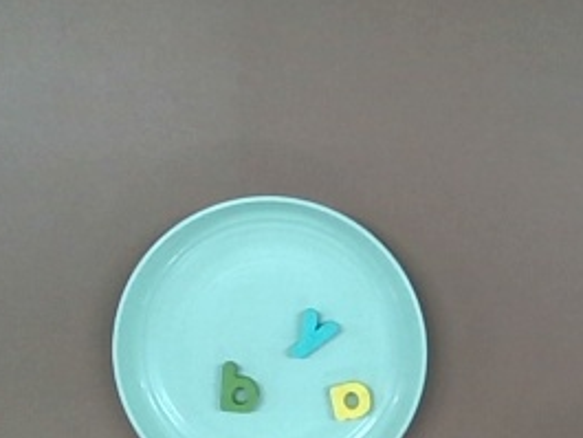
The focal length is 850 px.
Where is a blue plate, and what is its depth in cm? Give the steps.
Position in the image: (271, 324)
Opposite edges: (113, 351), (425, 351)
Size in pixels = 425 - 113 = 312 px
True size ~ 19.8 cm
Depth = focal length * true size / size in pixels = 850 * 19.8 / 312 = 53.9 cm
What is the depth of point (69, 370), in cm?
56.7
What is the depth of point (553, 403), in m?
0.567
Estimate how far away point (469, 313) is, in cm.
55.9
